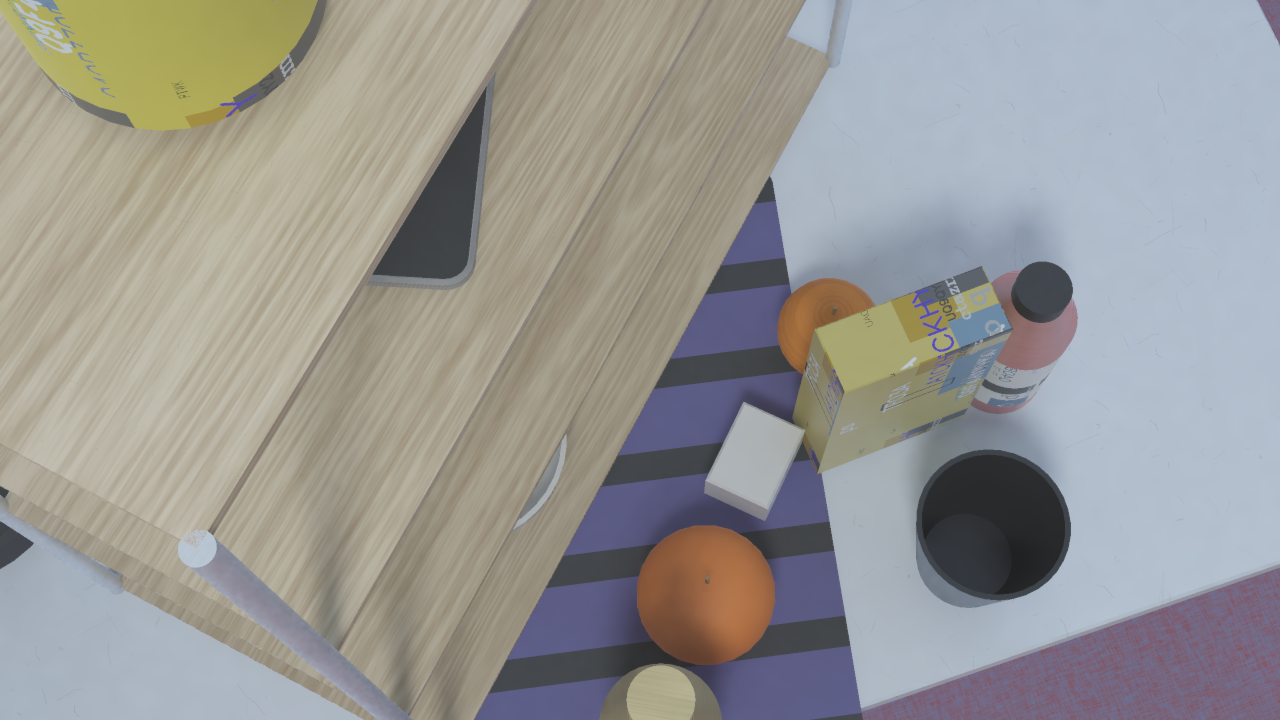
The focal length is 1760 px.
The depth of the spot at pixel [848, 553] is 1021 mm.
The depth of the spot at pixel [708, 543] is 955 mm.
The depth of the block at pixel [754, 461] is 1005 mm.
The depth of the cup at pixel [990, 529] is 1021 mm.
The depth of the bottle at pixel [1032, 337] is 942 mm.
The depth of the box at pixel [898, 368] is 887 mm.
